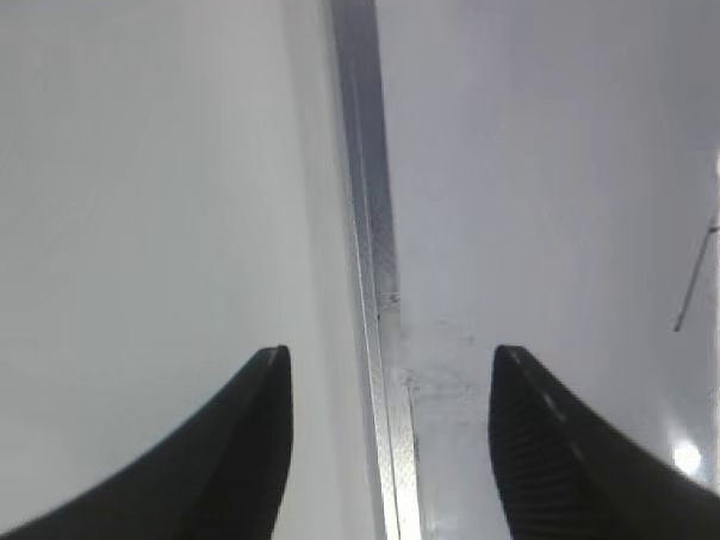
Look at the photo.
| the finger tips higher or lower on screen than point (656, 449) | higher |
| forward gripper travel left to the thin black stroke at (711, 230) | 146 mm |
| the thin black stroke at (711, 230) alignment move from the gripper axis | 143 mm right and 20 mm down |
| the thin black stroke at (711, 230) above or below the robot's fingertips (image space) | above |
